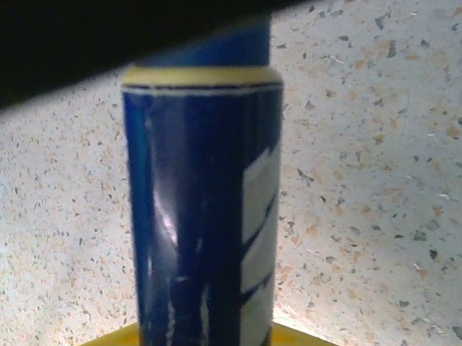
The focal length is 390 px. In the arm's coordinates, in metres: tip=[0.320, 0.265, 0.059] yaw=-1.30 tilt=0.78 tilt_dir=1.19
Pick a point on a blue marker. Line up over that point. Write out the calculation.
Blue marker: at (200, 240)
Going straight down, the gripper lands at: (296, 294)
Error right in the image ~ 0.028 m (measured in the arm's xy plane; from this camera angle, the point appears left of the landing spot)
Error up in the image ~ 0.030 m
Image right, in the arm's axes = (cos(yaw), sin(yaw)) = (cos(-1.30), sin(-1.30)) = (0.267, -0.964)
Image up, in the arm's axes = (-sin(yaw), cos(yaw)) = (0.964, 0.267)
Move = error right * image right + error up * image up = 0.028 * (0.267, -0.964) + 0.030 * (0.964, 0.267) = (0.036, -0.019) m
New position = tip + move = (0.320, 0.265) + (0.036, -0.019) = (0.356, 0.246) m
Length of the move = sqrt(0.036**2 + (-0.019)**2) = 0.041 m
Lined up before the move (within 0.02 m)? 0.041 >= 0.02, so no
